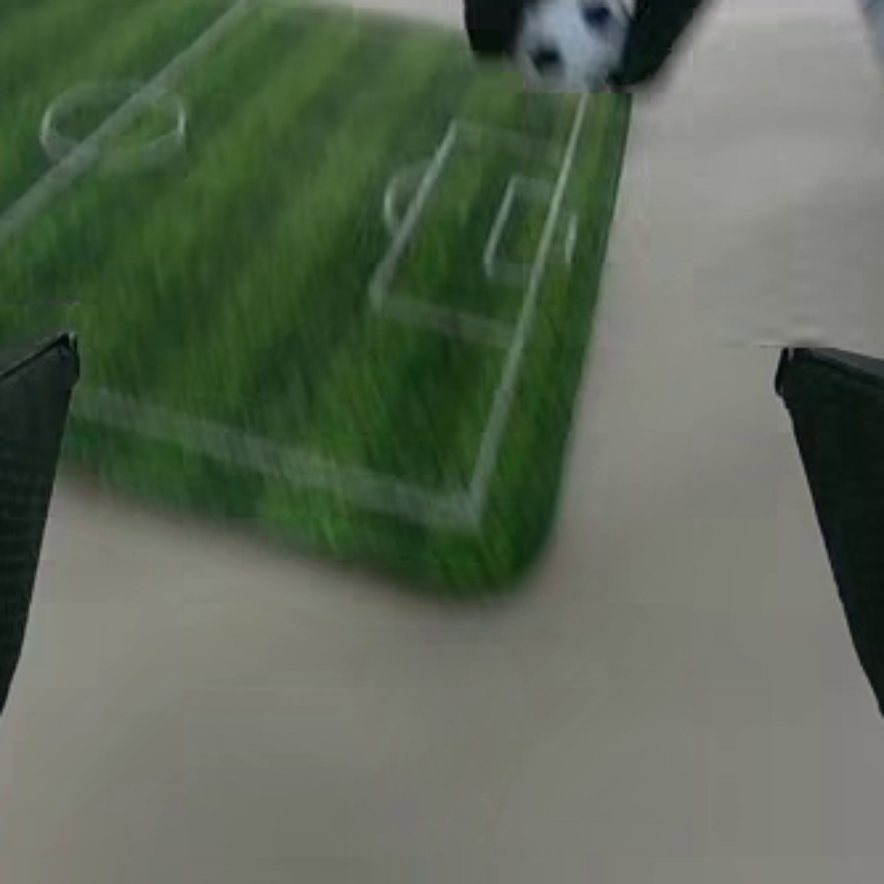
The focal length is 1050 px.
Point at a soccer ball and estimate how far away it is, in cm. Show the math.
Location: (574, 27)
Opposite edges: (523, 15), (621, 40)
Size in pixels = sqrt((621 - 523)**2 + (40 - 15)**2) = 101 px
Real size ~ 1.9 cm
Depth = focal length * real size / size in pixels = 1050 * 1.9 / 101 = 19.8 cm
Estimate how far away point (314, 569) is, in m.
0.16
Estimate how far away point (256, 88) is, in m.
0.28
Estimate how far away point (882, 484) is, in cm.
8.3
